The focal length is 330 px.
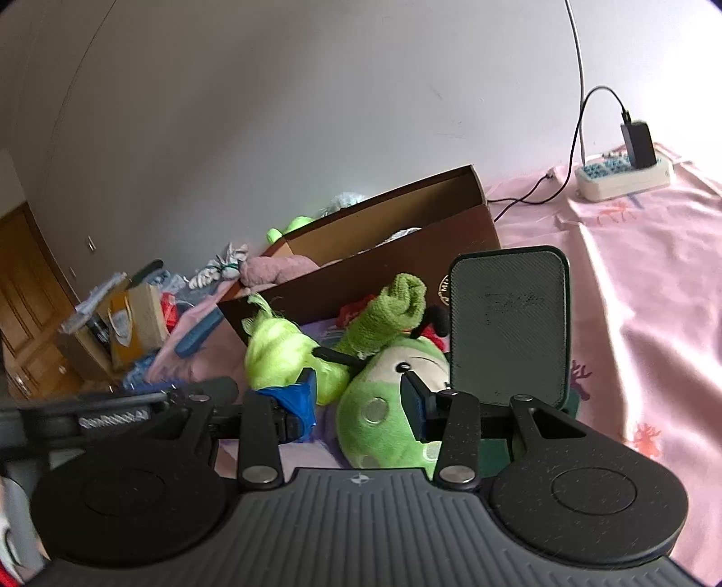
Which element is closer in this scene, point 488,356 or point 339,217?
point 488,356

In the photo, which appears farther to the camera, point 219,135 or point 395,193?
point 219,135

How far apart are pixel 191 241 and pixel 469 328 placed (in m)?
1.097

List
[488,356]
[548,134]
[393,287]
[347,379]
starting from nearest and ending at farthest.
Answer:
[488,356]
[347,379]
[393,287]
[548,134]

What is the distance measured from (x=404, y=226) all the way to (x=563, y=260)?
14.04 inches

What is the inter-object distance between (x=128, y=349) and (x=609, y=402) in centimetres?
101.2

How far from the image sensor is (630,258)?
0.265m

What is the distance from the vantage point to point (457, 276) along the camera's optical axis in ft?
0.584

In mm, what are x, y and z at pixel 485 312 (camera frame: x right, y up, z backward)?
(65, -9, -167)

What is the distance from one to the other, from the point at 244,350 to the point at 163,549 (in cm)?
53.9

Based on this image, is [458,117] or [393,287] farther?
[458,117]

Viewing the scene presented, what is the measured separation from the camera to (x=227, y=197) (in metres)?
0.893

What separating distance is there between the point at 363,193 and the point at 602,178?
52.2cm

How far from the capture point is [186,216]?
98.6 cm

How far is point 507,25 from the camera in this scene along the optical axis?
44.4 centimetres

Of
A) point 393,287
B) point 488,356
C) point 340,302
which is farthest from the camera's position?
point 340,302

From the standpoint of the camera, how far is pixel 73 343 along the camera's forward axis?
34.98 inches

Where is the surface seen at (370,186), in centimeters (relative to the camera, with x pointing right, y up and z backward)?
(2.2, 24.9, -74.6)

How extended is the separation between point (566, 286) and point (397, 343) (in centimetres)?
12.5

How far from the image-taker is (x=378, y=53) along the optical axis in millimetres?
562

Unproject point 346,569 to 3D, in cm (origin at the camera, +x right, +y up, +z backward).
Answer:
(-0.2, -3.8, -3.5)

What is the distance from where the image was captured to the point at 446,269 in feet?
0.925

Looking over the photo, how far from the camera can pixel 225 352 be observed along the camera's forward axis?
553 mm
